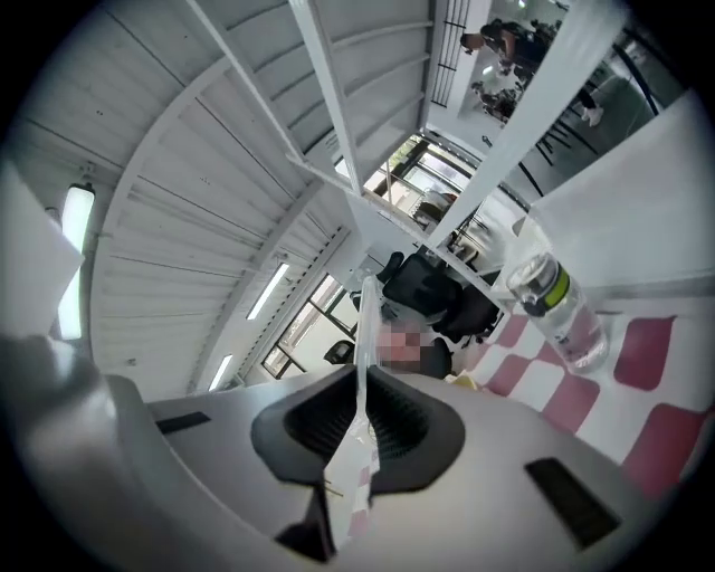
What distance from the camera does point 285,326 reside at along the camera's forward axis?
11.664 ft

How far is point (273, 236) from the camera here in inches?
85.43

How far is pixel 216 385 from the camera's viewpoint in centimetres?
268.2

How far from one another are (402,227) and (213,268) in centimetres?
221.6

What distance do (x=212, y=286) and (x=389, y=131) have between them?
2520 mm

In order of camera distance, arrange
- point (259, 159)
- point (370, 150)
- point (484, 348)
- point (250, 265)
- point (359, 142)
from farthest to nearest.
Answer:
point (250, 265)
point (259, 159)
point (370, 150)
point (359, 142)
point (484, 348)

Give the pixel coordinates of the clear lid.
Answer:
(363, 318)

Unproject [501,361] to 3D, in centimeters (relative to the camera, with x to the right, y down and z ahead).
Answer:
(27.8, 15.0, 26.3)

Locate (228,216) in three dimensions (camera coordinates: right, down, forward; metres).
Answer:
(-1.424, -0.751, 1.476)

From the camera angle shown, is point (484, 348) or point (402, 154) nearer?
point (484, 348)

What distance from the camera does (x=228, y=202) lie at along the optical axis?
137.9cm

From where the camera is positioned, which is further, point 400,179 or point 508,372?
point 400,179

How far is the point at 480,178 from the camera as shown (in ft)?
0.866

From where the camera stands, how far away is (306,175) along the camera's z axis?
2.010 metres

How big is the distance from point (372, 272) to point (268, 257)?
1.997 m

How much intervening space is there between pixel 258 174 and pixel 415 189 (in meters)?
3.839

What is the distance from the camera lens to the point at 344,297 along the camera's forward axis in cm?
354.3

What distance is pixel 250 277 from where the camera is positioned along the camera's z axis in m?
2.177
